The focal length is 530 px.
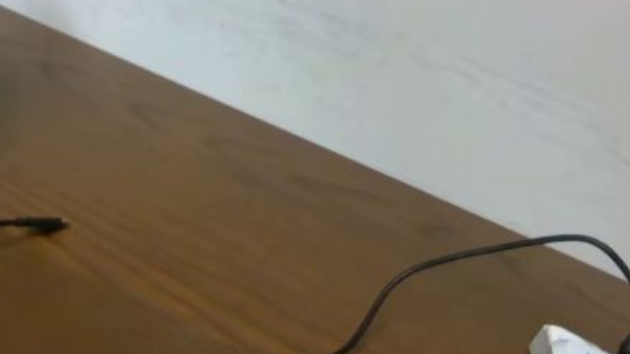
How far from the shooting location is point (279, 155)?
57.9cm

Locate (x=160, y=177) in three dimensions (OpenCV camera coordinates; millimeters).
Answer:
(-133, 1, 468)

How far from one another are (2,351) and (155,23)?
45.9 cm

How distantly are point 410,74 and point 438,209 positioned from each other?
152mm

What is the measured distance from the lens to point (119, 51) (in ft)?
2.19

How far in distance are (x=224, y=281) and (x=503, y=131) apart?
0.35 metres

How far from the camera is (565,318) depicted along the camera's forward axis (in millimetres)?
470

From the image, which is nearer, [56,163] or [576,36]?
[56,163]

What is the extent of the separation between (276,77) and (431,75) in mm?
176

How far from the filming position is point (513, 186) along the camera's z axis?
1.928 feet

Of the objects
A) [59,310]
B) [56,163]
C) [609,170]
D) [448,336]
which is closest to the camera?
[59,310]

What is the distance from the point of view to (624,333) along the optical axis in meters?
0.48

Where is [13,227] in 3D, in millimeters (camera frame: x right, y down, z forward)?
(-199, 34, 356)

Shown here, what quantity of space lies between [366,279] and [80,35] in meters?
0.49

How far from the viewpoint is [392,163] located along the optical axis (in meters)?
0.62

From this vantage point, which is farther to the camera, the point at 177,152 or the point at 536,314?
the point at 177,152

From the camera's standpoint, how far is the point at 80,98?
550 mm

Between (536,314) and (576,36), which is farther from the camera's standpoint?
(576,36)

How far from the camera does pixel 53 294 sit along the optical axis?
31.6 centimetres

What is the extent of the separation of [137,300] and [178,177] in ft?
0.54

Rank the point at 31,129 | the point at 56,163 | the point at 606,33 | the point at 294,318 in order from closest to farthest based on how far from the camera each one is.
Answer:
1. the point at 294,318
2. the point at 56,163
3. the point at 31,129
4. the point at 606,33

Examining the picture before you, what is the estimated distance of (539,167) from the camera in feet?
1.88

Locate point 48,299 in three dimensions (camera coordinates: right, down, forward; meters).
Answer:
(-0.156, 0.072, 0.311)
